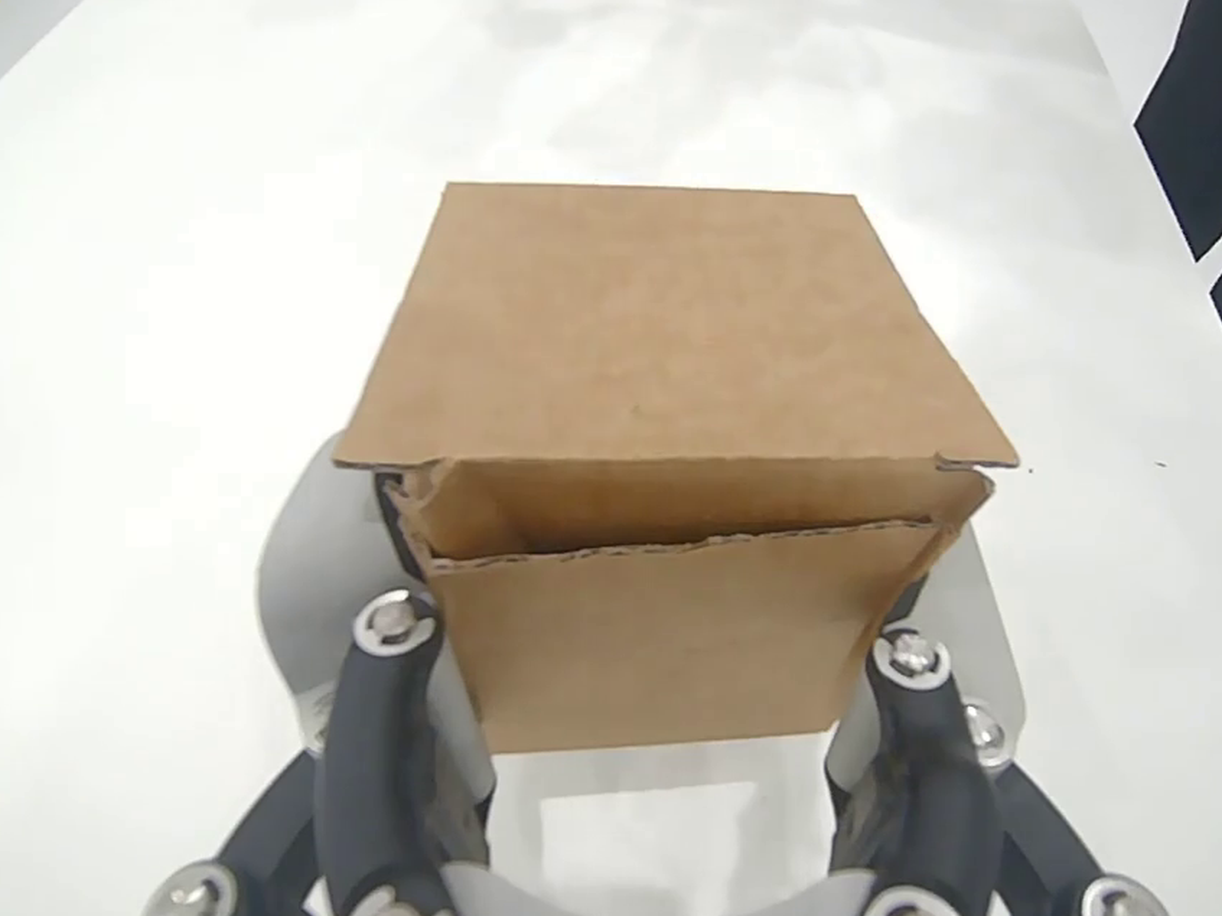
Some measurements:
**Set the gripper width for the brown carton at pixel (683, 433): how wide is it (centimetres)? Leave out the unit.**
8.0

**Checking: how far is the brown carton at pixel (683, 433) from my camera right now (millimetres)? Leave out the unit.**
87

